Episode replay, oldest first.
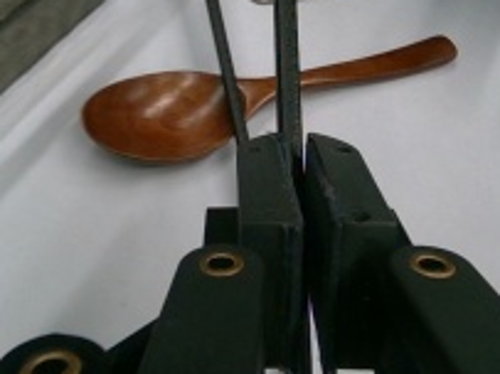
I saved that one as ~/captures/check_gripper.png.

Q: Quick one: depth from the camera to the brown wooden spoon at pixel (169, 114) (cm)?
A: 20.1 cm
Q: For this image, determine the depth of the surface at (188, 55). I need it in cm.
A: 23.9 cm
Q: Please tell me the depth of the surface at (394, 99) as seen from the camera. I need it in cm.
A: 24.4 cm
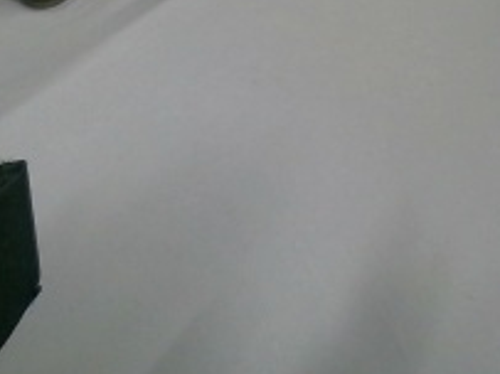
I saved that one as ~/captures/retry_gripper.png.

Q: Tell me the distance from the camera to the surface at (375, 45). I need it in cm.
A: 22.1 cm
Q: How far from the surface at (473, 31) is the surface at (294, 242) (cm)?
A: 14.4 cm
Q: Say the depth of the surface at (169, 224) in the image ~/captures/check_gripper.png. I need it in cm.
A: 19.5 cm
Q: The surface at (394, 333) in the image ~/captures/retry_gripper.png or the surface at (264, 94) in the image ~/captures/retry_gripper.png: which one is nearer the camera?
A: the surface at (394, 333) in the image ~/captures/retry_gripper.png
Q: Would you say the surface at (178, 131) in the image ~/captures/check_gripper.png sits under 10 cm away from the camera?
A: no
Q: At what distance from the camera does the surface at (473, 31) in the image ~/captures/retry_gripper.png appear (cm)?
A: 23.5 cm
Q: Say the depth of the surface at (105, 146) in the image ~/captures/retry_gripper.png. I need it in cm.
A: 17.4 cm
